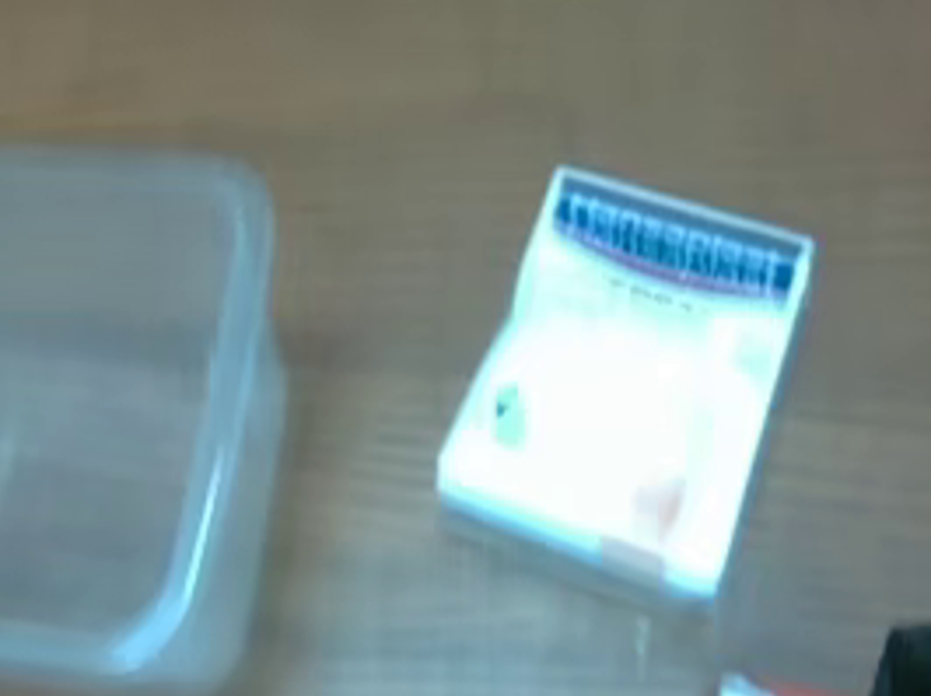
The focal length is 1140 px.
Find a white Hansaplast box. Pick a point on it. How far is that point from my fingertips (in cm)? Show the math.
Where the fingertips would meet: at (309, 688), depth ≈ 9.5 cm
White Hansaplast box: at (596, 456), depth ≈ 31.1 cm
Ahead = object depth - fingertip depth = 31.1 - 9.5 = 21.6 cm
Right of the fingertips ≈ 7.8 cm
Down from the fingertips ≈ 1.6 cm
Straight-line distance = √(ahead² + right² + down²) = √(21.6² + 7.8² + 1.6²) = 23.0 cm
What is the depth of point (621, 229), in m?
0.342
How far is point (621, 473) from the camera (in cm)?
30.8
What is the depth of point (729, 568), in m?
0.327
